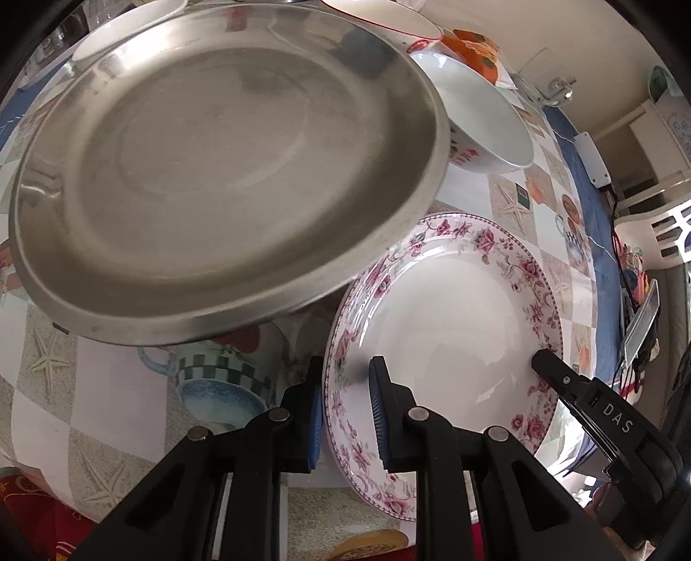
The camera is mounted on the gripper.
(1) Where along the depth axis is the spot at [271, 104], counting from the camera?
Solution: 4.5 inches.
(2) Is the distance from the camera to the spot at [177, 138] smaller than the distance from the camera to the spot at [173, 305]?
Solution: No.
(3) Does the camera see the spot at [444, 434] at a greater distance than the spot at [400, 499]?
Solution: No.
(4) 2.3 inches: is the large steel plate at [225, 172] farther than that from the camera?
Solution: Yes.
